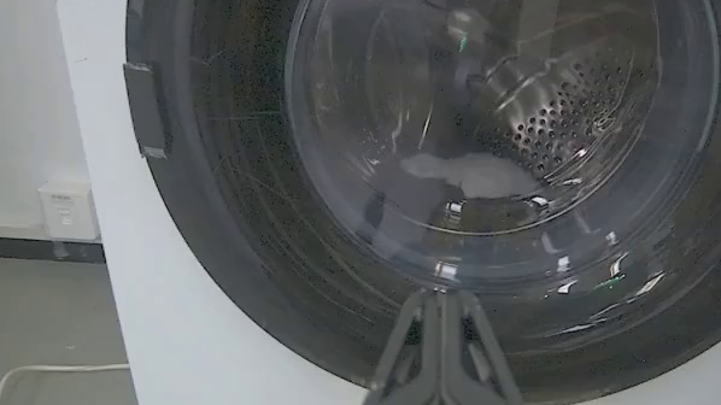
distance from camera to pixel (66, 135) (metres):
1.096
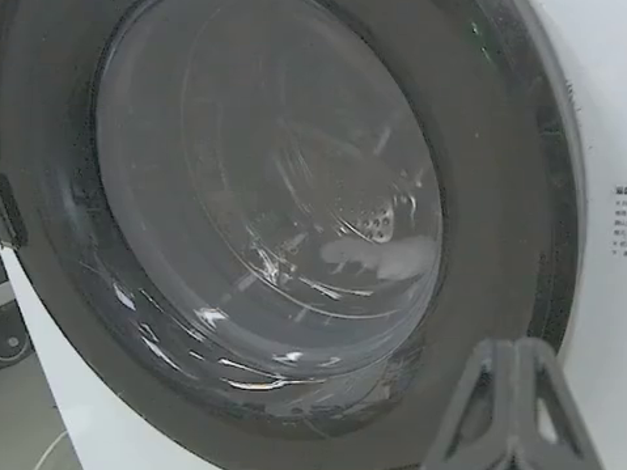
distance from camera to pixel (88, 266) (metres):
0.605
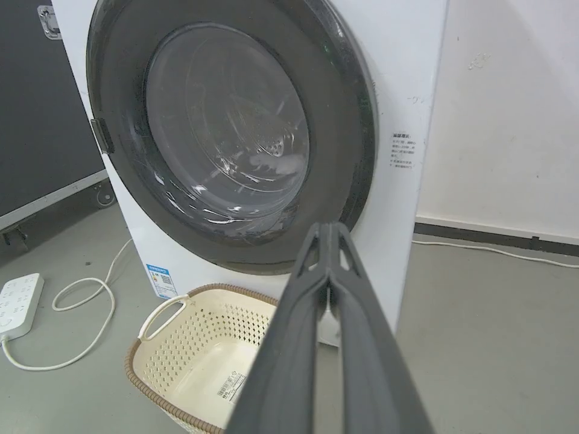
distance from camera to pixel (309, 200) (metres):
0.435
